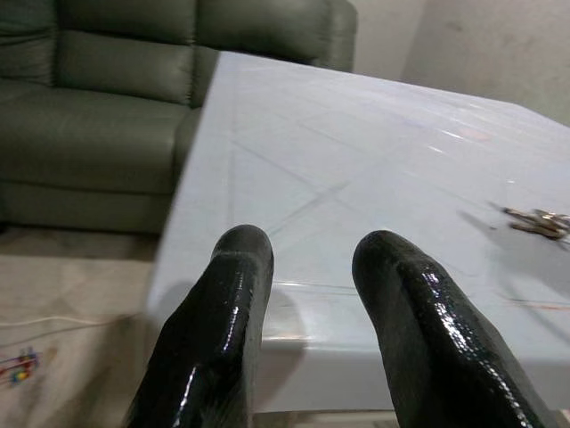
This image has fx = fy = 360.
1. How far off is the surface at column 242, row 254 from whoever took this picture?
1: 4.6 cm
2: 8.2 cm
2
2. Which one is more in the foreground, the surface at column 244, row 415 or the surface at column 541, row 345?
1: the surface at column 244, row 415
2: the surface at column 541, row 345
1
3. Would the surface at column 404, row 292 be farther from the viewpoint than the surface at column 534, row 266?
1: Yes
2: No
2
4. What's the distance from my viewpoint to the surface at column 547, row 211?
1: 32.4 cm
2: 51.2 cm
1
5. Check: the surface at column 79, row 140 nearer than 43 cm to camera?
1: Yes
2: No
2
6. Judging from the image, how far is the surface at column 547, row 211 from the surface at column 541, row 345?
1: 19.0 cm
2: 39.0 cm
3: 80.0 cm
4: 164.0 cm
1
